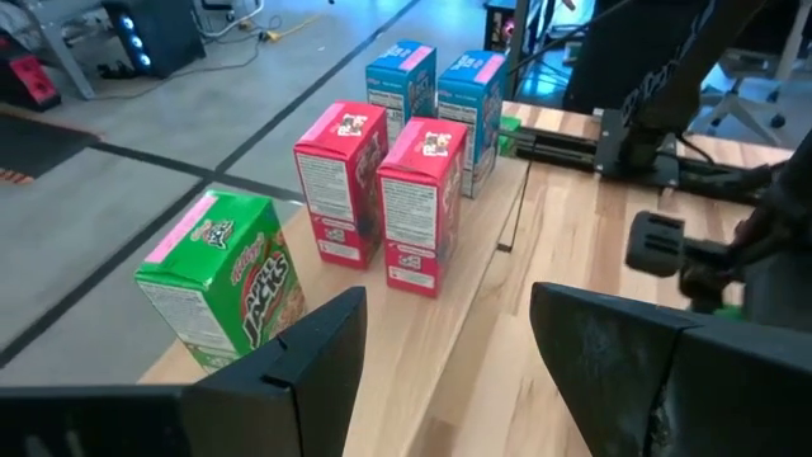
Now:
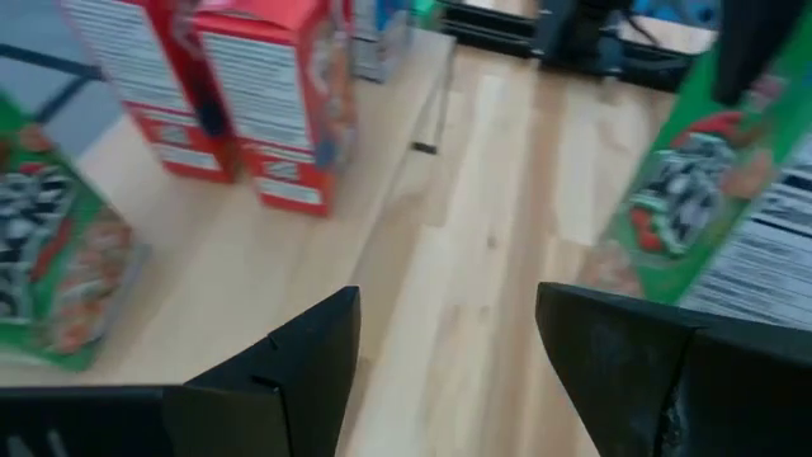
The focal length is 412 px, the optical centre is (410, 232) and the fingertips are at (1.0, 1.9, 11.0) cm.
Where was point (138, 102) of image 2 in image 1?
[320, 213]
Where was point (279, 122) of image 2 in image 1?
[416, 230]
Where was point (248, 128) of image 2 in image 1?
[394, 233]
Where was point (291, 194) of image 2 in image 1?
[412, 279]
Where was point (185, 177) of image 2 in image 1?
[333, 263]
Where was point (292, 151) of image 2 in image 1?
[420, 249]
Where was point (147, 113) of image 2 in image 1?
[323, 221]
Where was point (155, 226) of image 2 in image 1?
[314, 297]
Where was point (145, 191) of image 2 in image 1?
[306, 271]
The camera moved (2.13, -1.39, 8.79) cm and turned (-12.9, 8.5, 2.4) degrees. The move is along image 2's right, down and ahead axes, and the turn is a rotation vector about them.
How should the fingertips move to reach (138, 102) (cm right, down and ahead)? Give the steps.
Same point in image 1: (320, 213)
Lens distortion: small
Corrected for the turn = (320, 213) rotated by (12.9, -8.5, -2.4) degrees = (246, 120)
Disparity in x = 246 - 138 = 108 px
Pixels from centre = 246 - 410 = -164 px
Depth = (focal length * move right - pixels from centre * move ahead) / disparity = (412 * 2.13 - (-164) * 8.79) / 108 = (877.56 - (-1441.56)) / 108 = 2319.12 / 108 = 21.5 cm
Right of the camera: about -14.4 cm
Down from the camera: about -6.9 cm
From the fingertips = (right, down, depth) - fingertips = (-14.4, -6.9, 21.5) - (1.0, 1.9, 11.0) = (-15.4, -8.8, 10.5) cm
Between the fingers? no
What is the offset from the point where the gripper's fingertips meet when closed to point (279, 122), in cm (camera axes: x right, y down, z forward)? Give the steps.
Same point in image 1: (416, 230)
Lens distortion: small
Corrected for the turn = (416, 230) rotated by (12.9, -8.5, -2.4) degrees = (352, 136)
Disparity in x = 352 - 279 = 73 px
Pixels from centre = 352 - 410 = -58 px
Depth = (focal length * move right - pixels from centre * move ahead) / disparity = (412 * 2.13 - (-58) * 8.79) / 73 = (877.56 - (-509.82)) / 73 = 1387.38 / 73 = 19.0 cm
Right of the camera = (x - centre x) * depth / focal length = (279 - 410) * 19.0 / 412 = -6.0 cm
Down from the camera = (y - centre y) * depth / focal length = (122 - 232) * 19.0 / 412 = -5.1 cm
From the fingertips = (right, down, depth) - fingertips = (-6.0, -5.1, 19.0) - (1.0, 1.9, 11.0) = (-7.0, -7.0, 8.0) cm
Between the fingers? no
